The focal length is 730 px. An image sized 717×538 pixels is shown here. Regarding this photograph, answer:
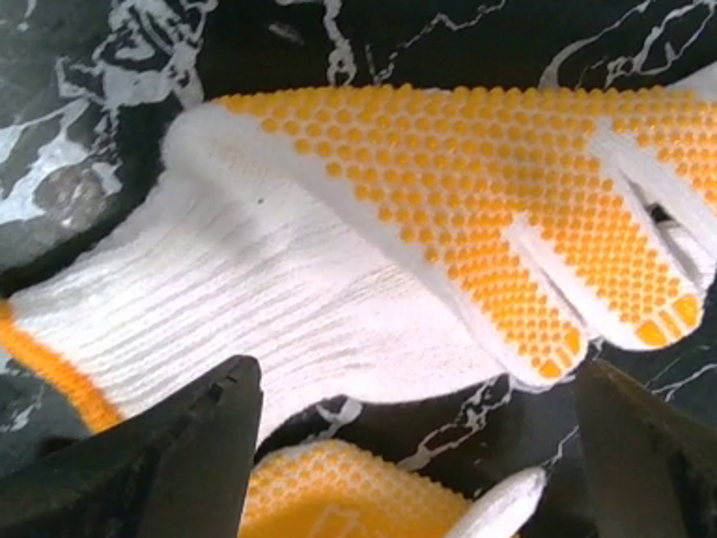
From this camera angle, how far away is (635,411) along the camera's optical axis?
0.105 meters

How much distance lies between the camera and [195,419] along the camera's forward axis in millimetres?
108

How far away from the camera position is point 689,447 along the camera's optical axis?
91 mm

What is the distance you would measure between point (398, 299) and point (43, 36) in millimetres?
92

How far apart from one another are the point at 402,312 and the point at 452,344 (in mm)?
22

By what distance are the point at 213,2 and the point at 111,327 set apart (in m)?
0.074

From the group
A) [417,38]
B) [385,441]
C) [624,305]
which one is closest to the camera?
[417,38]

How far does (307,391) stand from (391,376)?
23mm

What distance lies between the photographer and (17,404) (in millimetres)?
190

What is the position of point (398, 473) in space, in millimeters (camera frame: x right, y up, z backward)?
(12, -62, -220)

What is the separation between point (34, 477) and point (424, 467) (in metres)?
0.163

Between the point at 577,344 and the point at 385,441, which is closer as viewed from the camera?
the point at 577,344

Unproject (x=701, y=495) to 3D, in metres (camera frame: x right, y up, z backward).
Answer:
(0.038, -0.025, -0.078)

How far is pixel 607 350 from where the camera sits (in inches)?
8.89

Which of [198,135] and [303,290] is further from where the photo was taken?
[303,290]

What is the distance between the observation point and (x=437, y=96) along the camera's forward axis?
15.4 cm

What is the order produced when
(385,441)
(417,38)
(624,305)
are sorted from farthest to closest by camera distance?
(385,441), (624,305), (417,38)

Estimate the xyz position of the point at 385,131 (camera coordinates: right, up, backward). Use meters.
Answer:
(0.006, 0.027, -0.147)

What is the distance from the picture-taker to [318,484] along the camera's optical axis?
8.23 inches

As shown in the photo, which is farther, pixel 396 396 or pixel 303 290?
pixel 396 396

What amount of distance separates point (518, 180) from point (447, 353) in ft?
0.192

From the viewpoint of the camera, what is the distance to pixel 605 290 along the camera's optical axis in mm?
189

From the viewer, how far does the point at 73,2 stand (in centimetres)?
14.7
